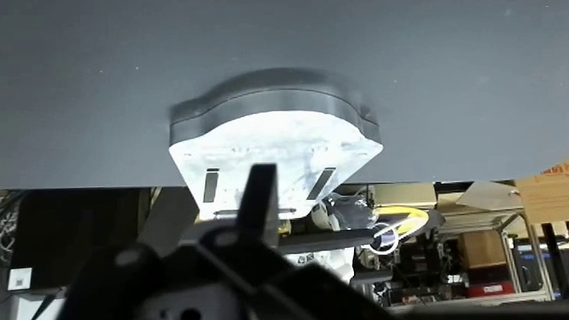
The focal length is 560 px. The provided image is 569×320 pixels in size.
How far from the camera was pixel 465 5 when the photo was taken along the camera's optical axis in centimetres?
34.7

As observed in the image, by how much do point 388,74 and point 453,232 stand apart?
4.00 m

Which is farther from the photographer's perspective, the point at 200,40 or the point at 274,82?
the point at 274,82

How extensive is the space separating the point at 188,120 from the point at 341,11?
0.588 feet

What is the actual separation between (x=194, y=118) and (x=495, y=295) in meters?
3.90

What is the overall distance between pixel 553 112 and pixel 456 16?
21.1 cm

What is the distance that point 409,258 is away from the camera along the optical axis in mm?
4206

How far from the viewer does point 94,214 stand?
241.3 cm

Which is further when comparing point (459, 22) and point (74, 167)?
point (74, 167)

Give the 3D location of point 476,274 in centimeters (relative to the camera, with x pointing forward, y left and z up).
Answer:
(403.8, -140.3, -83.5)

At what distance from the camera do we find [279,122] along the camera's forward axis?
0.45m

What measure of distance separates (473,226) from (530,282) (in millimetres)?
536

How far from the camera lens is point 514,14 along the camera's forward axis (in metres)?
0.36

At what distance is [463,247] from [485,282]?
292 mm

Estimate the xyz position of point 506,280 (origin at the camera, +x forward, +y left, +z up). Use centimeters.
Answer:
(394.9, -158.8, -86.4)

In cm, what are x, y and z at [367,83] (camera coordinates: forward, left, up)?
(43.6, -6.6, 6.0)

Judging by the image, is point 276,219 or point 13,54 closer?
point 276,219

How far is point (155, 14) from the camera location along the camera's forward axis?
34.0 centimetres

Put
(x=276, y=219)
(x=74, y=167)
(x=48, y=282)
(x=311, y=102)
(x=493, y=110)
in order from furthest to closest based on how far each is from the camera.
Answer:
1. (x=48, y=282)
2. (x=74, y=167)
3. (x=493, y=110)
4. (x=311, y=102)
5. (x=276, y=219)

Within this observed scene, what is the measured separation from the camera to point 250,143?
0.48m

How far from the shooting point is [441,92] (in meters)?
0.46

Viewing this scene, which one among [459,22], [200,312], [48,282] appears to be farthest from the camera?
[48,282]

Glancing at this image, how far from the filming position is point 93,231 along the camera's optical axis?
2382 millimetres
